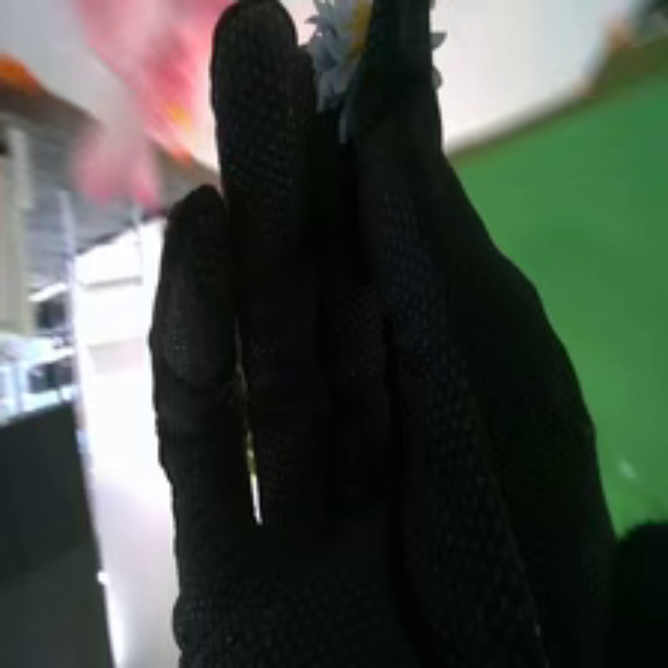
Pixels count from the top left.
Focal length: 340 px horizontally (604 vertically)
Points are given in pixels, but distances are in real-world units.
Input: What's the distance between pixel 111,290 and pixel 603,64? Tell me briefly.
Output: The distance from pixel 111,290 to pixel 603,64 is 3182 millimetres.
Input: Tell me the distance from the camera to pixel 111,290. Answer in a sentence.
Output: From the viewpoint of this photo, pixel 111,290 is 2715 millimetres away.
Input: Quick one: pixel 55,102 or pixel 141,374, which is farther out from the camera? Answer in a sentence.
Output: Comparing pixel 141,374 with pixel 55,102, the object at greater depth is pixel 141,374.
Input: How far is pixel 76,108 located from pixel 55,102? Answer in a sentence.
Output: Taking depth into account, pixel 76,108 and pixel 55,102 are 8 millimetres apart.
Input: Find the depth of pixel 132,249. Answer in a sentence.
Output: From where the picture was taken, pixel 132,249 is about 2769 millimetres away.
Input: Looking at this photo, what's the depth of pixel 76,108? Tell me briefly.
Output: The range from the camera to pixel 76,108 is 177 millimetres.
